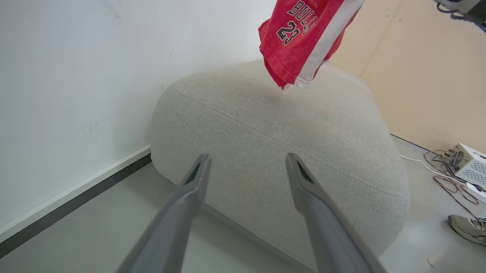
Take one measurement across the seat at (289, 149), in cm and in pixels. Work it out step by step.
Actual span ≈ 51.4 cm
Edges: (175, 82), (406, 218)
Apparent span = √((406 - 175)² + (218 - 82)²) = 268 px
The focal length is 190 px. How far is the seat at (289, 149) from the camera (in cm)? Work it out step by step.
Depth = focal length · actual span / apparent span = 190 · 51.4 / 268 = 36.4 cm
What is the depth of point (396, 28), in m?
1.17
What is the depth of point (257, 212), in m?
0.37
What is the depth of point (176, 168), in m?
0.42
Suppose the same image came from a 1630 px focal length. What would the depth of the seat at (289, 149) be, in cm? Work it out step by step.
Depth = focal length · actual span / apparent span = 1630 · 51.4 / 268 = 312.6 cm
